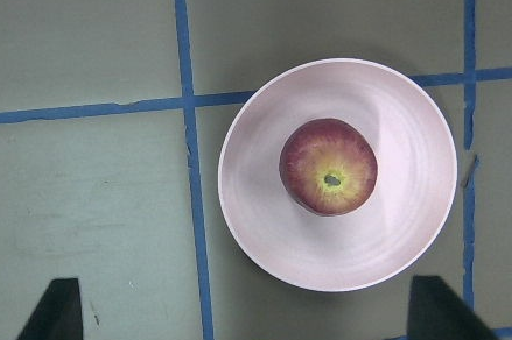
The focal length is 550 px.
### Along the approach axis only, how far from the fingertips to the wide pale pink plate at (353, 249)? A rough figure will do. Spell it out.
thirty-one centimetres

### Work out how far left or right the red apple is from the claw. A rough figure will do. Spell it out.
seven centimetres to the right

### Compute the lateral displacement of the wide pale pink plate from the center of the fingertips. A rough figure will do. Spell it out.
eleven centimetres to the right

